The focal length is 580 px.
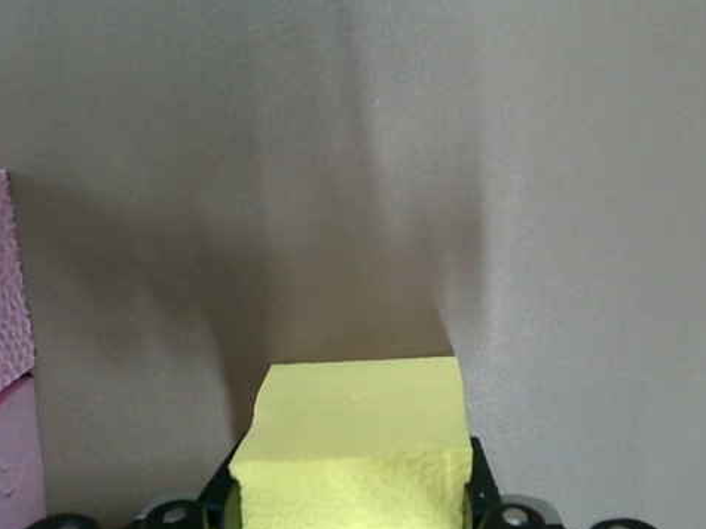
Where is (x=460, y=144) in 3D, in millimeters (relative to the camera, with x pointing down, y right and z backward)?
(-35, 31, -167)

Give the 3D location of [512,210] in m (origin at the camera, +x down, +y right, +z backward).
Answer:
(-0.016, 0.048, -0.172)

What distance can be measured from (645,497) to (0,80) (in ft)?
0.790

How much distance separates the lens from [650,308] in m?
0.179

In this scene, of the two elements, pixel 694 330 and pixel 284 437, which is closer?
pixel 284 437

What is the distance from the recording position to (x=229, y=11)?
0.159 m

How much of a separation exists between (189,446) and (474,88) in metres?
0.142

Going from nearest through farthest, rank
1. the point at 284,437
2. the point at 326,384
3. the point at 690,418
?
the point at 284,437
the point at 326,384
the point at 690,418

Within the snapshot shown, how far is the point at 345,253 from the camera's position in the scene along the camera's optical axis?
0.175m

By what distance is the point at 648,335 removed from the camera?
0.593ft

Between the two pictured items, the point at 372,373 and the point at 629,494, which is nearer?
the point at 372,373

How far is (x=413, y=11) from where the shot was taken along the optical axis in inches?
6.25

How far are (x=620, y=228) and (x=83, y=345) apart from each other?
16.9 centimetres

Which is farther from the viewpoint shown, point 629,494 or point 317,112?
point 629,494

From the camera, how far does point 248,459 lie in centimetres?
12.7

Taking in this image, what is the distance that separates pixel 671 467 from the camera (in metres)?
0.192

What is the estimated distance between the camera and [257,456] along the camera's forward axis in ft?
0.420

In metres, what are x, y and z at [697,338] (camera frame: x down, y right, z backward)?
(0.024, 0.114, -0.181)

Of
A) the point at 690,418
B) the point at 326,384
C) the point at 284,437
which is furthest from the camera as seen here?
the point at 690,418

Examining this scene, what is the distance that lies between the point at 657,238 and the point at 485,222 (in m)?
0.056

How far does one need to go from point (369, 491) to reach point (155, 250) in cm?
9.5

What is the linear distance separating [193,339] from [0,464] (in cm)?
6.2

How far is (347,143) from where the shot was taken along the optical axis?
0.549 ft
